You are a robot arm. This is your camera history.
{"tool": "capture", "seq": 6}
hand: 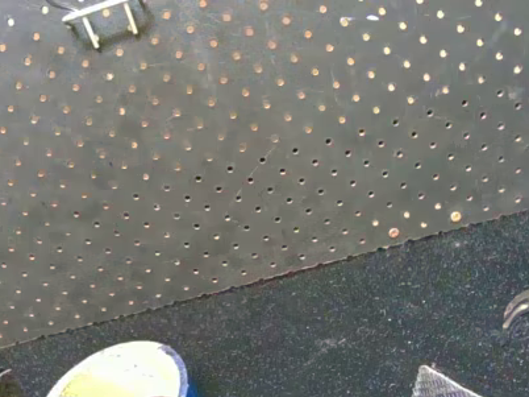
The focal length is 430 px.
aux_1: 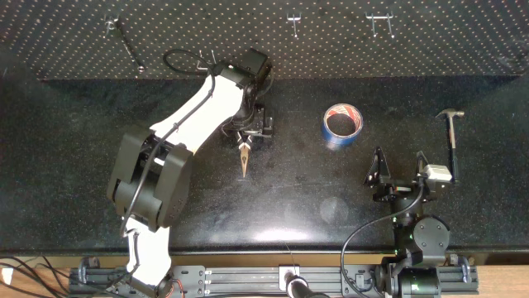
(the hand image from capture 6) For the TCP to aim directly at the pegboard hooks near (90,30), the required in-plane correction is 0.090 m left and 0.061 m up.
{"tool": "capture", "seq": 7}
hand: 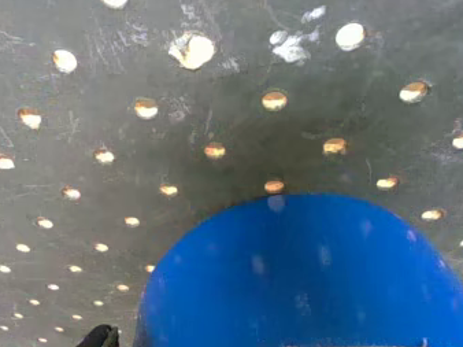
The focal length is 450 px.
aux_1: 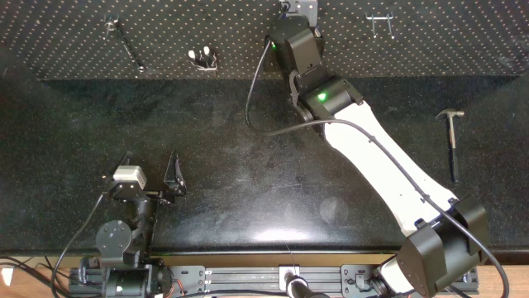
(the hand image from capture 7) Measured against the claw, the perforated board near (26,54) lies left.
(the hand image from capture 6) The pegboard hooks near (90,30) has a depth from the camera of 0.289 m.
